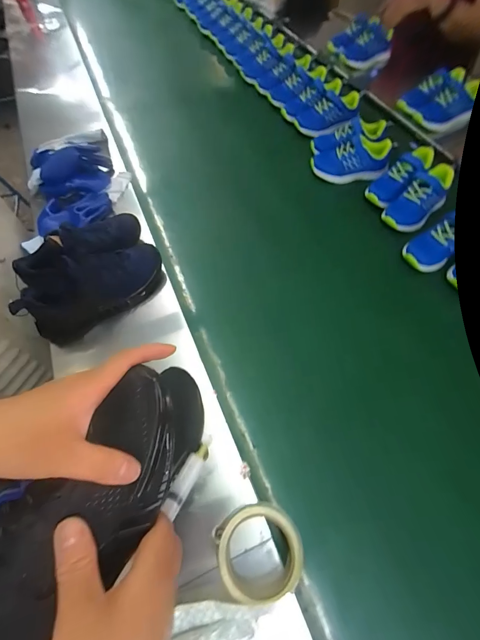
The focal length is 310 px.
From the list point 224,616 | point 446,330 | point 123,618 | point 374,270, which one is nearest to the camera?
point 123,618

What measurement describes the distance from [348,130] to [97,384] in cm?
83.7

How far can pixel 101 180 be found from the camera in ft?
2.40

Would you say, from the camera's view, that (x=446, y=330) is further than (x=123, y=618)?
Yes

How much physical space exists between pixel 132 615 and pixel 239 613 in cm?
25.7

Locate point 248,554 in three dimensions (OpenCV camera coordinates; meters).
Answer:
(0.011, 0.306, 0.399)

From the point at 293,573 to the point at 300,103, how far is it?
3.489ft

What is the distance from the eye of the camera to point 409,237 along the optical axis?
67.6cm

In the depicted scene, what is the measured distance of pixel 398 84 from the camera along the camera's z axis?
1.16 meters

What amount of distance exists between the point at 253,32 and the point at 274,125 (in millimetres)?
438

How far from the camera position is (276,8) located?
1225 mm

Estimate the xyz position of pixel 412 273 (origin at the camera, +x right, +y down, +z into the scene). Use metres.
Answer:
(0.378, -0.101, 0.671)

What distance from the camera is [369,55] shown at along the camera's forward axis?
1.00m

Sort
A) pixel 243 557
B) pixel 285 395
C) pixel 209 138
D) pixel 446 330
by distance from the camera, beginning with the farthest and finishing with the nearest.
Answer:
1. pixel 209 138
2. pixel 285 395
3. pixel 446 330
4. pixel 243 557

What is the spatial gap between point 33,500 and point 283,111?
1.04 m

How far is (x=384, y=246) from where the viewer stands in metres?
0.70

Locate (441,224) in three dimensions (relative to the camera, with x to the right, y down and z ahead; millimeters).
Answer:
(409, -194, 620)

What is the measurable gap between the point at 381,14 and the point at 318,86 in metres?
0.36

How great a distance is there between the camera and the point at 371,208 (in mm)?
726

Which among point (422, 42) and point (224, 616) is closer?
point (224, 616)

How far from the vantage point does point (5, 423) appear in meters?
0.19

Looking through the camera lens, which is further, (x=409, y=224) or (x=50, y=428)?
(x=409, y=224)

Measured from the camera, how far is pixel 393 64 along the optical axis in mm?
1085
